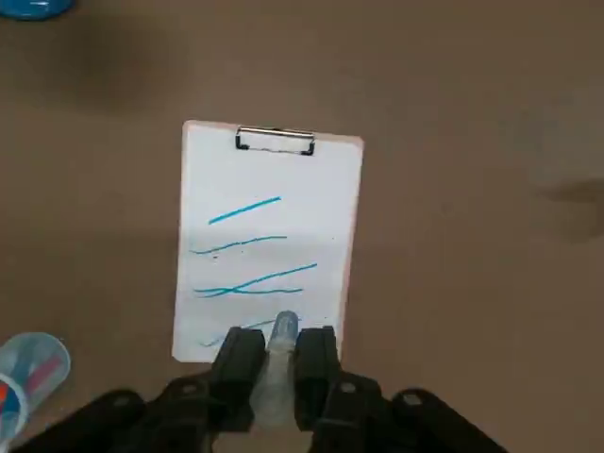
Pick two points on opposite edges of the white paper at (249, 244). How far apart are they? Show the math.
Real size ≈ 21.7 cm
Opposite edges: (181, 241), (350, 249)
Size in pixels = √((350 - 181)² + (249 - 241)²) = 169 px
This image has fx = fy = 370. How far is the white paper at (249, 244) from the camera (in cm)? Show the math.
Distance = focal length · real size / size in pixels = 370 · 21.7 / 169 = 47.5 cm
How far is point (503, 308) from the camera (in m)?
0.535
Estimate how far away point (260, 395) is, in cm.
11.2
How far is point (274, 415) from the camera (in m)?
0.112
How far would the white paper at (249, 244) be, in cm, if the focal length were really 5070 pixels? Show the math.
Distance = focal length · real size / size in pixels = 5070 · 21.7 / 169 = 651.0 cm
